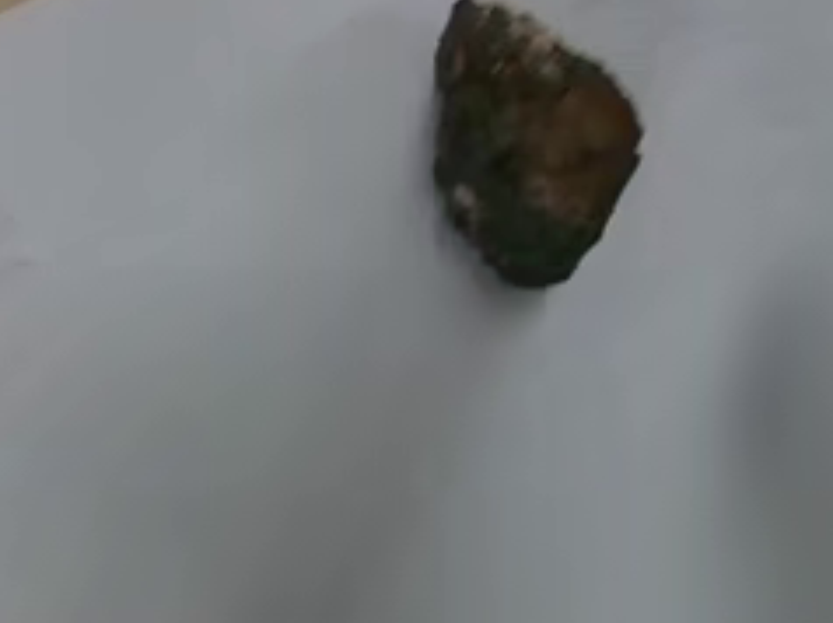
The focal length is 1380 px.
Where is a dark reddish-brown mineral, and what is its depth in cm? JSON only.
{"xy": [540, 131], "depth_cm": 12.5}
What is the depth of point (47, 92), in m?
0.144
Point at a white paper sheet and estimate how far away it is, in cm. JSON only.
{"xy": [215, 621], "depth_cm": 15.6}
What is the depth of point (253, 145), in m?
0.145
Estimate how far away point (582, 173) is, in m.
0.127
